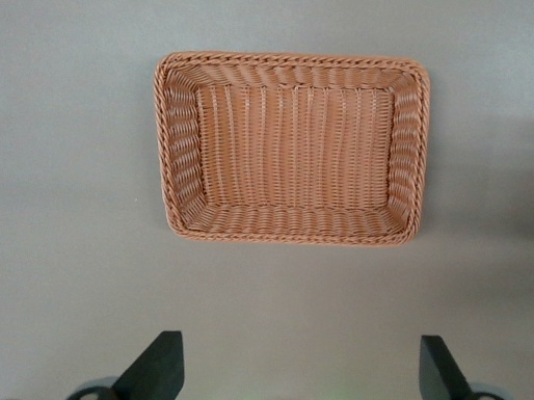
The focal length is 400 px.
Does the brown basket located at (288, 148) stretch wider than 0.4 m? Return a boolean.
false
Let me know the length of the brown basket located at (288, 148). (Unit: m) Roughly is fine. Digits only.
0.34
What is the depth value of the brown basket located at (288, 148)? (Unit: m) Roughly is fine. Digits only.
0.58
